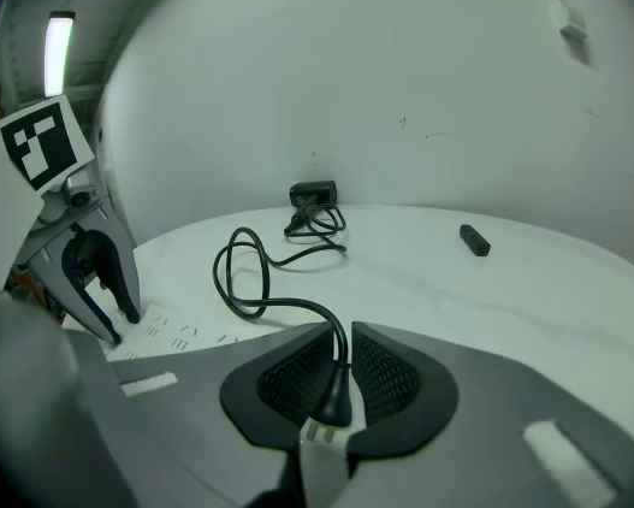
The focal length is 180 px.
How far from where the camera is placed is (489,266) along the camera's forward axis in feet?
0.57

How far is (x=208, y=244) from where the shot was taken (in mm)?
355

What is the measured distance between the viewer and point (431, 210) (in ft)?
1.22

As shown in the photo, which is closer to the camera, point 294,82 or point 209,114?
point 294,82

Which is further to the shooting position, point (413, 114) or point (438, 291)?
point (413, 114)

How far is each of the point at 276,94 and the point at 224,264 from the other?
0.47 m

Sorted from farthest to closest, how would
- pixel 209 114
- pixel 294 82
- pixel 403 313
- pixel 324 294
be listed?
pixel 209 114, pixel 294 82, pixel 324 294, pixel 403 313

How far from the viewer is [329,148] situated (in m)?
0.42

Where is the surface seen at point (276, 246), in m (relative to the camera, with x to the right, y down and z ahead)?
(-0.070, -0.013, 0.308)

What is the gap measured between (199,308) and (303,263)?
0.458 feet

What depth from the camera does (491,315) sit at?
121 millimetres

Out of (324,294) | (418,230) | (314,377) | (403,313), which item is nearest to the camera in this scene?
(314,377)

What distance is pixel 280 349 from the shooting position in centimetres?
7.9

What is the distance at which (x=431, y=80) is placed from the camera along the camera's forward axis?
242mm

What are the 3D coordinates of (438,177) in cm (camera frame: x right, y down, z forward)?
(28.9, -18.0, 35.0)

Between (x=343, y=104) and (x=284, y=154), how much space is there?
0.708ft

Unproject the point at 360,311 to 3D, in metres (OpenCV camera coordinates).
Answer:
(0.039, 0.054, 0.164)

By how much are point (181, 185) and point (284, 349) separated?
999 mm

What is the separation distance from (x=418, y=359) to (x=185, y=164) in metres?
0.97

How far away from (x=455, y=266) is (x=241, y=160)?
0.65m

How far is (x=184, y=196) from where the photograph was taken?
77.3cm

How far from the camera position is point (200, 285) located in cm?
22.8
